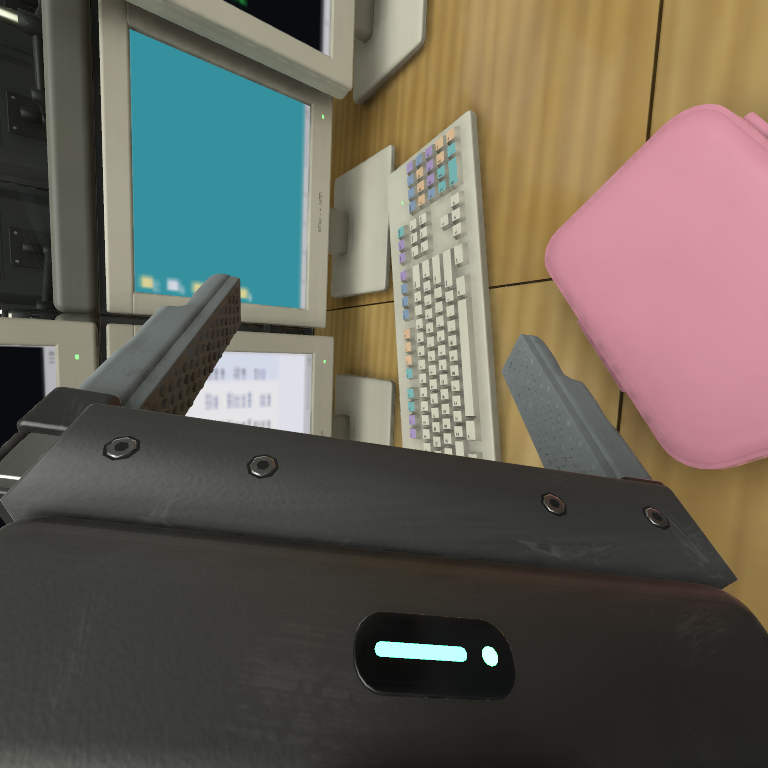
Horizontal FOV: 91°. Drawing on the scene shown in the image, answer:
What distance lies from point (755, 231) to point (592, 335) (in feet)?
0.337

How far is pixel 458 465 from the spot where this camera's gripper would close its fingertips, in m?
0.092

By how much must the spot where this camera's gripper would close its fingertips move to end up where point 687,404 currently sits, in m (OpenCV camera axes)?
(0.190, 0.035, 0.081)

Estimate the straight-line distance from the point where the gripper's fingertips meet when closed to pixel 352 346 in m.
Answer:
0.582

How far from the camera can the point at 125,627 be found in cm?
3.9

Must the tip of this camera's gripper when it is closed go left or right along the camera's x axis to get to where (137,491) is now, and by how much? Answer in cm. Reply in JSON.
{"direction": "left", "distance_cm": 3.3}

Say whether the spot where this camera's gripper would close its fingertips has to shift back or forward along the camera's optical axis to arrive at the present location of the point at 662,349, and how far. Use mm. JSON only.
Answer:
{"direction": "forward", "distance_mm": 91}

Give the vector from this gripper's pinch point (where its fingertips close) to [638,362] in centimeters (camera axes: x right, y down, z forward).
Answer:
(17.4, 0.8, 10.3)

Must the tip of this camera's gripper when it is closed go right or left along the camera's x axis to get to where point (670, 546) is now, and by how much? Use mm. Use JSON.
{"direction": "right", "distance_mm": 50}

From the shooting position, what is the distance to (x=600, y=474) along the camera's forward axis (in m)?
0.097

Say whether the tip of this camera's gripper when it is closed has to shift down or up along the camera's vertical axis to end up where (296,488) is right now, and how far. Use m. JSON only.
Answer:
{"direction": "down", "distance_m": 0.039}

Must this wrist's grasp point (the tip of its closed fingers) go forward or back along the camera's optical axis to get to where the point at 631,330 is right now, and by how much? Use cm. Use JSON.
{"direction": "forward", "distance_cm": 10.6}

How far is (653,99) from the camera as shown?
1.026 feet

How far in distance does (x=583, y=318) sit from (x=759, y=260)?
0.099 metres

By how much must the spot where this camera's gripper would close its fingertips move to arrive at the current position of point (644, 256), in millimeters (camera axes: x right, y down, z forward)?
(175, -63, 99)

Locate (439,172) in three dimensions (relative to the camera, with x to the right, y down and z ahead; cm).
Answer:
(7.2, -27.4, 48.3)

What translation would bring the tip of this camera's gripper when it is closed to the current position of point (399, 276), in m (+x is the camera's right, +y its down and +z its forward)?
(0.024, -0.138, 0.406)

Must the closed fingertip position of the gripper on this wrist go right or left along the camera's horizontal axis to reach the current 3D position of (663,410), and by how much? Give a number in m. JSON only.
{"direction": "right", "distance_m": 0.183}

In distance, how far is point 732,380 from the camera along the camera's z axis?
0.215m

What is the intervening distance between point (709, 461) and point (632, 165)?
201mm
